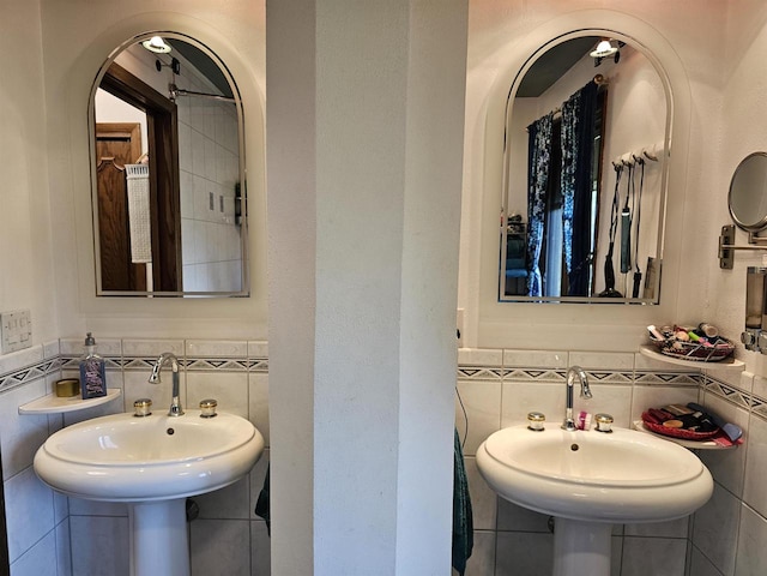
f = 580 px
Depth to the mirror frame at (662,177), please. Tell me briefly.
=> That's 150 cm.
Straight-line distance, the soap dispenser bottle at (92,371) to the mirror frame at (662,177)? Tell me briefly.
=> Roughly 157 cm in a straight line.
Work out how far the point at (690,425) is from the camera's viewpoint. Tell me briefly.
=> About 145 cm from the camera.
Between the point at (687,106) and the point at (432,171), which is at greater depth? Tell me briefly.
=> The point at (687,106) is further.
